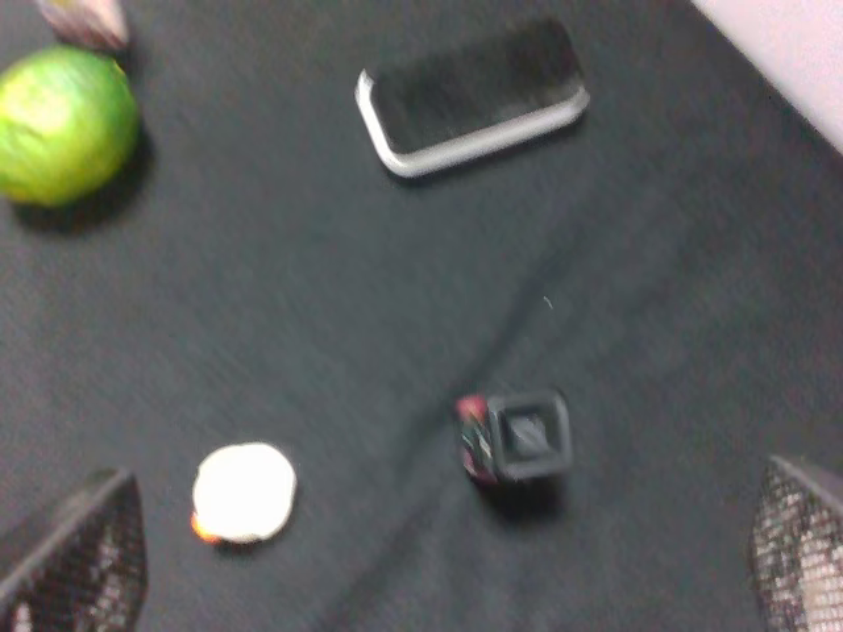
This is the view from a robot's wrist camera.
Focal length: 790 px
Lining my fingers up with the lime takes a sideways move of 172 millimetres left.
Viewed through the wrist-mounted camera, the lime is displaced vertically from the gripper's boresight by 21 millimetres up.
